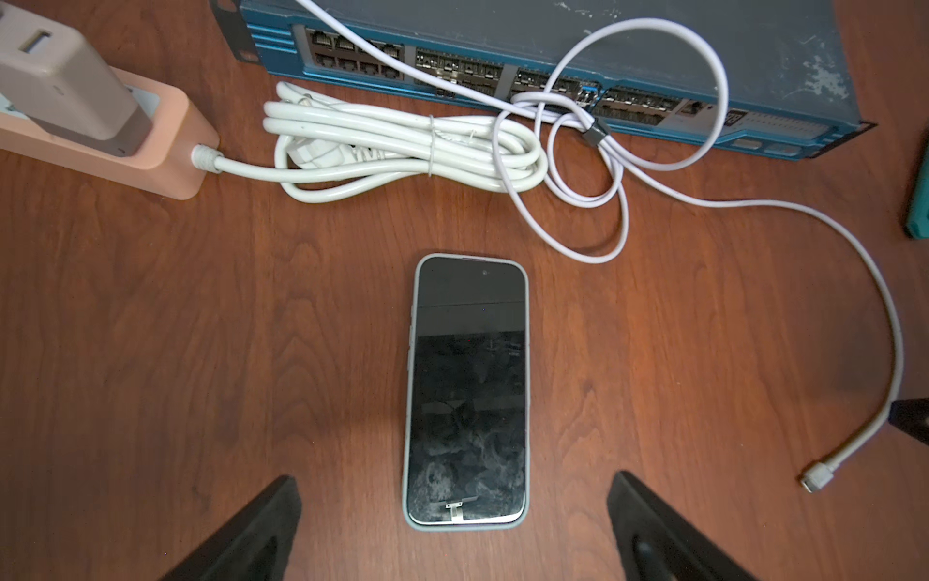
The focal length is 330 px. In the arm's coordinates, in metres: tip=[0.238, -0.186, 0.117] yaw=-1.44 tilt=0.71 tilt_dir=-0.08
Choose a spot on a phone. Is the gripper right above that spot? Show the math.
Phone: at (467, 391)
Spot straight below the gripper: (428, 433)
Error right in the picture ~ 0.023 m
Error up in the picture ~ 0.021 m
Picture right, in the arm's axes = (cos(yaw), sin(yaw)) = (cos(-1.44), sin(-1.44)) = (0.130, -0.991)
Picture up, in the arm's axes = (-sin(yaw), cos(yaw)) = (0.991, 0.130)
Move = error right * picture right + error up * picture up = 0.023 * (0.130, -0.991) + 0.021 * (0.991, 0.130) = (0.024, -0.020) m
Goal = tip + move = (0.238, -0.186) + (0.024, -0.020) = (0.262, -0.206) m
Length of the move = sqrt(0.024**2 + (-0.020)**2) = 0.031 m
Lined up (within 0.02 m)? 0.031 >= 0.02, so no
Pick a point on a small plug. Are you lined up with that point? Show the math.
Small plug: at (816, 477)
Spot straight below the gripper: (428, 433)
Error right in the picture ~ 0.277 m
Error up in the picture ~ -0.038 m
Picture right, in the arm's axes = (cos(yaw), sin(yaw)) = (cos(-1.44), sin(-1.44)) = (0.130, -0.991)
Picture up, in the arm's axes = (-sin(yaw), cos(yaw)) = (0.991, 0.130)
Move = error right * picture right + error up * picture up = 0.277 * (0.130, -0.991) + (-0.038) * (0.991, 0.130) = (-0.002, -0.279) m
Goal = tip + move = (0.238, -0.186) + (-0.002, -0.279) = (0.236, -0.465) m
Length of the move = sqrt((-0.002)**2 + (-0.279)**2) = 0.279 m
Lined up (within 0.02 m)? 0.279 >= 0.02, so no
